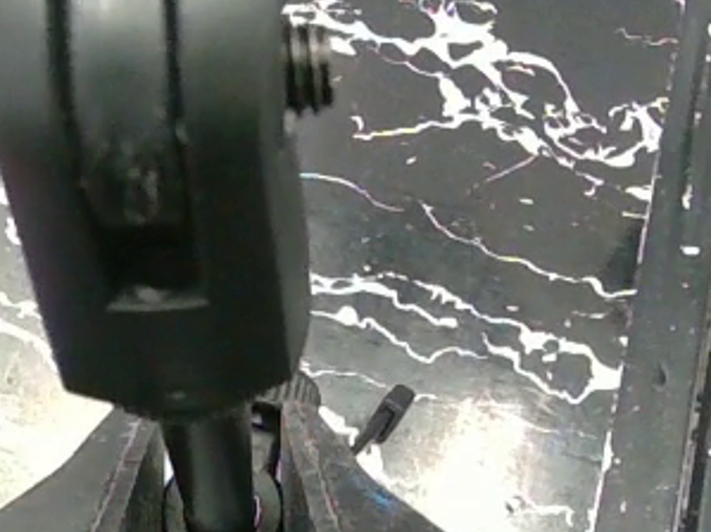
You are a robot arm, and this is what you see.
(1) Would you say the spot at pixel (398, 165) or the spot at pixel (360, 507) is farther from the camera?
Solution: the spot at pixel (398, 165)
(2) How far into the scene is the spot at pixel (120, 262), counting from the camera?
Solution: approx. 7.0 cm
(3) What depth would a depth sensor at the camera report for the spot at pixel (291, 523)?
Solution: approx. 12.6 cm
(4) How far away from the viewer does the spot at pixel (517, 5) sit?
Solution: approx. 43.0 cm
(5) What's the distance from my viewpoint to the spot at pixel (98, 359)?
Solution: approx. 7.5 cm
(6) Range to the spot at pixel (445, 198)?
Solution: approx. 37.7 cm
